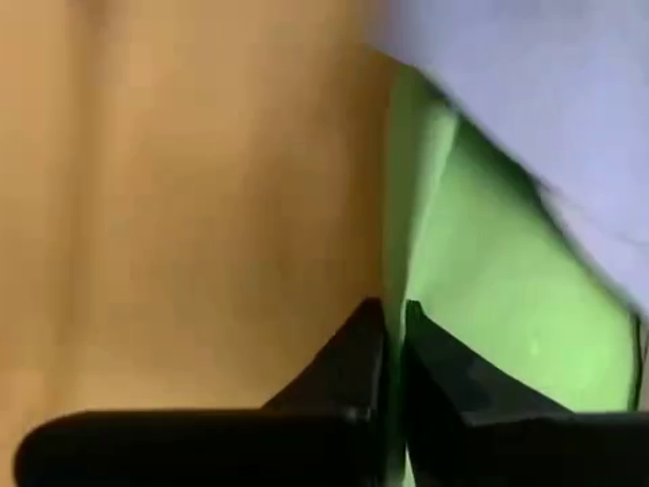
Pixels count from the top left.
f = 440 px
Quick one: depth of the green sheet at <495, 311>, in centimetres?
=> Around 13.4 centimetres.
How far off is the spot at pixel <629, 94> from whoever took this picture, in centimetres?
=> Looks like 13.7 centimetres.
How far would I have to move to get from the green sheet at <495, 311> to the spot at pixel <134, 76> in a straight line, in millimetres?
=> Close to 120 millimetres.
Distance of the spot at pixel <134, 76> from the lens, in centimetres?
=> Looks like 10.9 centimetres.
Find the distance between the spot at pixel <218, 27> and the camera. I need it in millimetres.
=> 112 millimetres, roughly.
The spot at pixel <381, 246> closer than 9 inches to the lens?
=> yes
